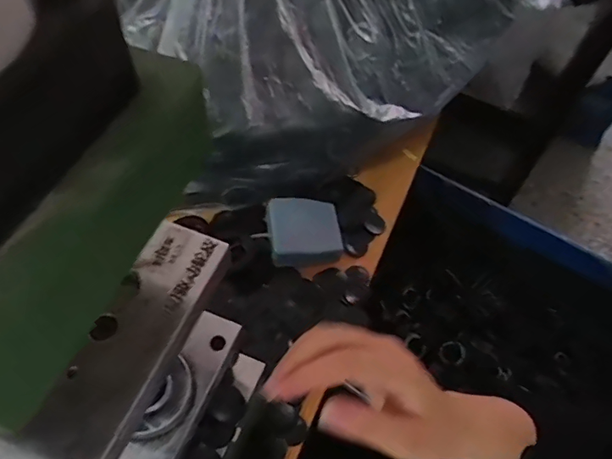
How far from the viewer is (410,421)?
0.280 metres

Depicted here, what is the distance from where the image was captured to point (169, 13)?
1.811 ft

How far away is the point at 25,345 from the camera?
0.400 ft

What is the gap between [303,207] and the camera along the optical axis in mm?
602

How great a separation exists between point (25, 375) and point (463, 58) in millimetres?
653

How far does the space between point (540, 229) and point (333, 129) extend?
0.530m

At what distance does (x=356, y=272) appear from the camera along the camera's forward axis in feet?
1.883

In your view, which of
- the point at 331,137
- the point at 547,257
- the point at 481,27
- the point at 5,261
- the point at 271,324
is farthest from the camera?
the point at 547,257

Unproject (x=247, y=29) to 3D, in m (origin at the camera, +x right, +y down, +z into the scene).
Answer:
(-0.067, -0.229, 0.567)

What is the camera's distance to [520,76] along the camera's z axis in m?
0.864

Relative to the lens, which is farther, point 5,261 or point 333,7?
point 333,7

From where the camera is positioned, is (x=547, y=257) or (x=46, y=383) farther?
(x=547, y=257)

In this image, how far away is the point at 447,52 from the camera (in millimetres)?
650

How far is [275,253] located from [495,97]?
630mm

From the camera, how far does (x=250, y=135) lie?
1.772 feet

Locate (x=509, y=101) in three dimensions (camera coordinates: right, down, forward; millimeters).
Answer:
(391, -246, 951)

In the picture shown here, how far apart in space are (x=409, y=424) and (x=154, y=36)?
470 mm

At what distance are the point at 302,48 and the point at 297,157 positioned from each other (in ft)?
0.415

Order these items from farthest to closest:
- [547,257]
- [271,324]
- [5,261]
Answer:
[547,257] > [271,324] > [5,261]

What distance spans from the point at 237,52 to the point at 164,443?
40.3cm

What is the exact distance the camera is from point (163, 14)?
55.4cm

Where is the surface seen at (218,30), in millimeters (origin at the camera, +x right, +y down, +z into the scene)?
(-97, -219, 547)

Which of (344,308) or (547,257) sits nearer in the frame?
(344,308)
